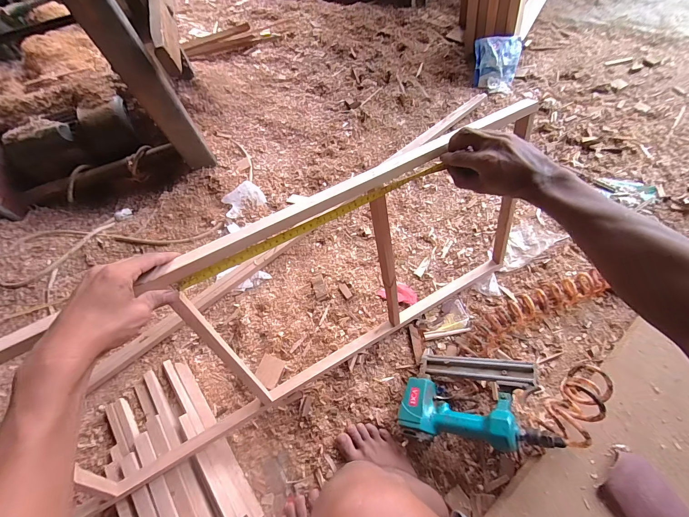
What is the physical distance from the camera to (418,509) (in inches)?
8.81

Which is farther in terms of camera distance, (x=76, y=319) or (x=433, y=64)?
(x=433, y=64)

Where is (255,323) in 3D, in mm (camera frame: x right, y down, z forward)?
(-209, 153, 722)

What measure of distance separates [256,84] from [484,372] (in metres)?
1.18

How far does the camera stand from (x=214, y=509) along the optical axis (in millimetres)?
534

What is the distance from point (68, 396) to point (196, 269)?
0.545 feet

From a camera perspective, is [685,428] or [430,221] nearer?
[685,428]

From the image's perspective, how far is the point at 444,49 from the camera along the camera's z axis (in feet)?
4.02

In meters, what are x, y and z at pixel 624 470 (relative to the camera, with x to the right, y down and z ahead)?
(0.423, 0.321, 0.465)

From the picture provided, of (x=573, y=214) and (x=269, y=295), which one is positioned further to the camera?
(x=269, y=295)

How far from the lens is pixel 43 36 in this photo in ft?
4.30

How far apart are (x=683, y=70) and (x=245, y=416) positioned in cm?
166.6

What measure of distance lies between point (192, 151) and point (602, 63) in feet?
4.65

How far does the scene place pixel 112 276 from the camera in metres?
0.30

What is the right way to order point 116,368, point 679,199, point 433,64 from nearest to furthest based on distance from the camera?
point 116,368 → point 679,199 → point 433,64

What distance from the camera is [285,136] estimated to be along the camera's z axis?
3.338 ft

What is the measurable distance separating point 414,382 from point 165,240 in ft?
2.38

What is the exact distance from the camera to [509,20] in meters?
1.03

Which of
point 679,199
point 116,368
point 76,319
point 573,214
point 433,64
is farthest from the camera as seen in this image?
point 433,64

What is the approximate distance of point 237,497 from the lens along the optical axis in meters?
0.55

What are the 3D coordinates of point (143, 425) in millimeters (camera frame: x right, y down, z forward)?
(-413, 343, 630)

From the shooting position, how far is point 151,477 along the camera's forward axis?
556mm

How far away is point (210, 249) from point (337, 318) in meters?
0.40
